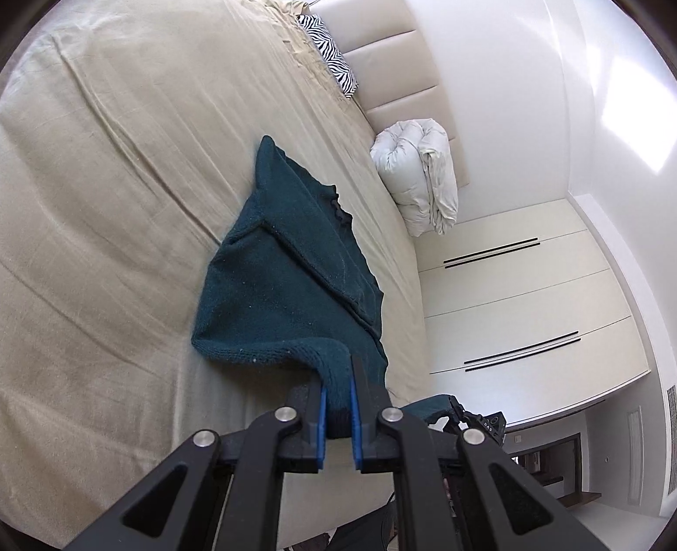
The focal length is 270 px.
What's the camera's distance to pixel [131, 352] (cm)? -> 12.7cm
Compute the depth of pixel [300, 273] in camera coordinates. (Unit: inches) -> 13.5in
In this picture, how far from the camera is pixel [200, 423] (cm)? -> 15.2cm
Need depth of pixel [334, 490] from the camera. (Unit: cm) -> 26.4cm
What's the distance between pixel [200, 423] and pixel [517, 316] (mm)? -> 2140mm
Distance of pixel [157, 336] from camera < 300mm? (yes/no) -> yes
